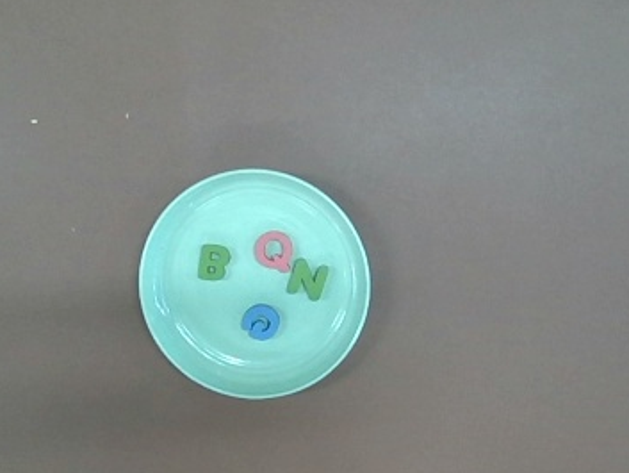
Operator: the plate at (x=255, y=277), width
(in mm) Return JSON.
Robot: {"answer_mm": 197}
